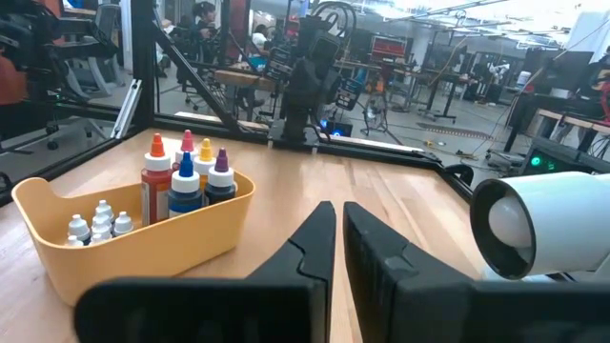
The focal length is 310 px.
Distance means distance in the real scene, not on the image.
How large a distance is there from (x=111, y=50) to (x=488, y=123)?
188.67 inches

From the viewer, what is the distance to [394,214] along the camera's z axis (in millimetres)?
521

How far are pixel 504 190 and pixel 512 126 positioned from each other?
4.62 m

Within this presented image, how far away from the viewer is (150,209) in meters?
0.33

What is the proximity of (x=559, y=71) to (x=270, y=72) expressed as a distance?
4487 mm

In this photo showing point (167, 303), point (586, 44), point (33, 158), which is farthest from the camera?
point (586, 44)

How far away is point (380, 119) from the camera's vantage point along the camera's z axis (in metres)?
4.59

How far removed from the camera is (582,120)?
300.9 centimetres

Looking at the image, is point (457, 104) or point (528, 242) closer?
point (528, 242)

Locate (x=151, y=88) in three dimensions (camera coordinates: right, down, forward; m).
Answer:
(-0.354, -0.192, 0.710)

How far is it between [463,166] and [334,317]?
0.57 metres

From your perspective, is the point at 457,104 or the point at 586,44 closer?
the point at 586,44

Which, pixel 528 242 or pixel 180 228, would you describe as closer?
pixel 180 228

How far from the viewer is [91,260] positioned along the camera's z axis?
0.772ft

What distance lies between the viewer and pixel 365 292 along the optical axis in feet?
0.25

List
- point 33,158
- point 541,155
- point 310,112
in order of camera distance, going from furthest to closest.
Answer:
point 541,155 > point 310,112 > point 33,158

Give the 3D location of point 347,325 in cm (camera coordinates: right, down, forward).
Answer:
(4.0, 14.4, 28.7)

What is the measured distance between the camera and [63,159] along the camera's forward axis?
50.5 centimetres

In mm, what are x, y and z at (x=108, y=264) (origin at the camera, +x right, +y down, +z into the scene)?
(-158, 75, 246)

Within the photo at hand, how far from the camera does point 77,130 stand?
2.77 m

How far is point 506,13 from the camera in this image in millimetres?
4257

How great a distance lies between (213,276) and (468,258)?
13.29 inches

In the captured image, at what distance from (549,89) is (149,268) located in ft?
15.79
